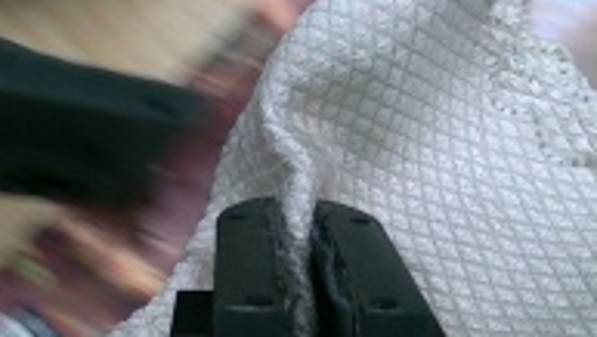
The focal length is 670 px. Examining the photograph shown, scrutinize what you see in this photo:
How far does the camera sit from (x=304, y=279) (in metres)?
0.088

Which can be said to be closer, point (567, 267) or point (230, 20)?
point (567, 267)

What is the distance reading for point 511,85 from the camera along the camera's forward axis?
0.378 ft

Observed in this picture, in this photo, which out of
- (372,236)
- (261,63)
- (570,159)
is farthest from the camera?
(261,63)

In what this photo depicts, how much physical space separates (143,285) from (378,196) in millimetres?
46

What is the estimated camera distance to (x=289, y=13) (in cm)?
14.5

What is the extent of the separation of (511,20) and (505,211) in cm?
3.5

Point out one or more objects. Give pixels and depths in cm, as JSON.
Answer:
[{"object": "cloth", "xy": [576, 251], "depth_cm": 10.1}]

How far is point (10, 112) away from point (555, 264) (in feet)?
0.259

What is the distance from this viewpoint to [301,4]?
0.481 ft

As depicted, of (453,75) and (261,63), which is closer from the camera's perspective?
(453,75)

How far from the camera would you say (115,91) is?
0.316 ft

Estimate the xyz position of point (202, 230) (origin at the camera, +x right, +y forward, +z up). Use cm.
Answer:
(-1.7, 11.7, -1.1)

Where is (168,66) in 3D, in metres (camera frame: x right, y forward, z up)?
(-0.027, 0.139, 0.021)

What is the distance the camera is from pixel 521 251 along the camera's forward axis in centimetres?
10.1

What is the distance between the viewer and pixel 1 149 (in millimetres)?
90

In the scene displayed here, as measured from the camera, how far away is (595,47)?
144mm

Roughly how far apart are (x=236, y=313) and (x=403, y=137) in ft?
0.160
